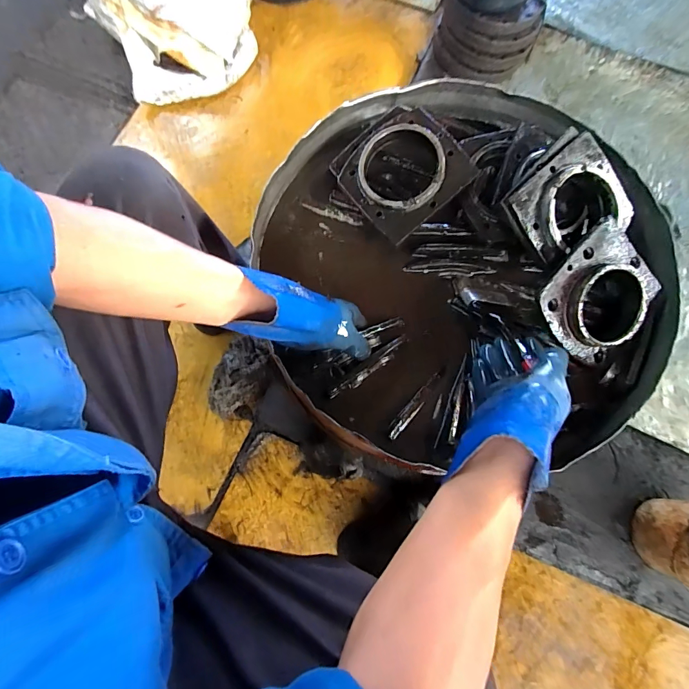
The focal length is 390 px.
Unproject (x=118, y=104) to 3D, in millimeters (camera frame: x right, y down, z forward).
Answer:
(-650, -689, 1120)

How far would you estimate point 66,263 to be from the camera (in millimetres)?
314

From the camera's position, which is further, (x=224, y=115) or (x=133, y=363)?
(x=224, y=115)

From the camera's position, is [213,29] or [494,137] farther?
[213,29]

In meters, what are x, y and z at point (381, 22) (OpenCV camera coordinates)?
(0.115, -1.000, 1.208)

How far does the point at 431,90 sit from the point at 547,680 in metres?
1.126

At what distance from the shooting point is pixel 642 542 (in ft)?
2.513

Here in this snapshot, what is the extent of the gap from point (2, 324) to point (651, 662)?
1.175 m

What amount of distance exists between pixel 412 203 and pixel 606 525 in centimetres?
77.6

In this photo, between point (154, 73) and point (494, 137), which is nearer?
point (494, 137)

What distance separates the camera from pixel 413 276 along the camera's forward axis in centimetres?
57.8

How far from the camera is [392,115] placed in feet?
1.884

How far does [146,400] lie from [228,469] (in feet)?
1.453

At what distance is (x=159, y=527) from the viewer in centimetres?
39.1

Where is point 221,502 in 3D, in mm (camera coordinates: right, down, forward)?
(-268, 344, 849)

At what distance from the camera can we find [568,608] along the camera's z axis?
2.611 feet

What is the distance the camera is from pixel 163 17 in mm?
1044

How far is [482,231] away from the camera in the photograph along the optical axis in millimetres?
572

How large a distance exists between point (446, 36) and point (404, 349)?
37.09 inches

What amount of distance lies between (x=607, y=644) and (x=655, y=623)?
0.344ft

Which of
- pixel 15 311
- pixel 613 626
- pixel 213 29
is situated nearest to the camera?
pixel 15 311

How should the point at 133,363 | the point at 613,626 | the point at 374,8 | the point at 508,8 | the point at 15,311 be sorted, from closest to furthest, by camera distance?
1. the point at 15,311
2. the point at 133,363
3. the point at 613,626
4. the point at 508,8
5. the point at 374,8

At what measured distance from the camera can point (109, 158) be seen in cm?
43.2
